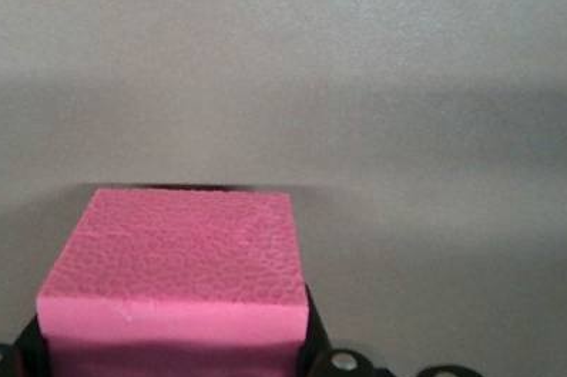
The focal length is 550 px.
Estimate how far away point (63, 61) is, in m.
0.186
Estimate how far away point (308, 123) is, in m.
0.195
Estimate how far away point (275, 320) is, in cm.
12.0
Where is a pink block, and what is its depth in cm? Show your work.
Pixel: (174, 309)
Edges: (39, 320), (305, 320)
Size in the image = 305 - 39 = 266 px
Real size: about 5.8 cm
Depth = focal length * real size / size in the image = 550 * 5.8 / 266 = 12.0 cm
